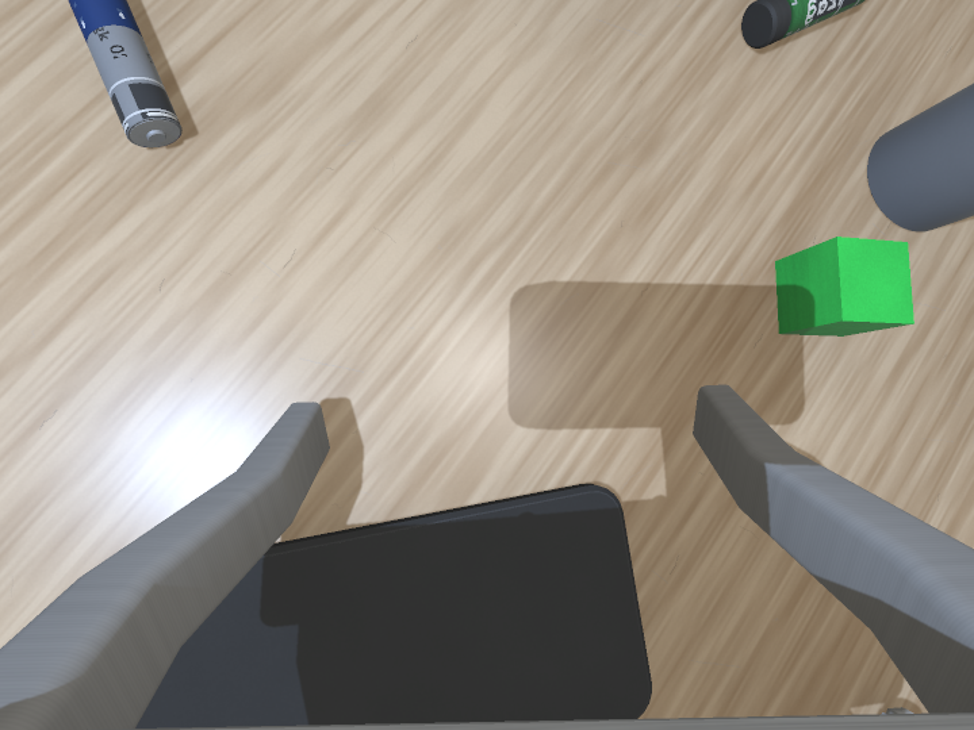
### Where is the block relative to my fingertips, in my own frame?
107mm right, 25mm up and 40mm forward

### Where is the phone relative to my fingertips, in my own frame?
23mm left, 57mm down and 18mm back

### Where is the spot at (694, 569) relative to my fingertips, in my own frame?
64mm right, 63mm down and 9mm forward

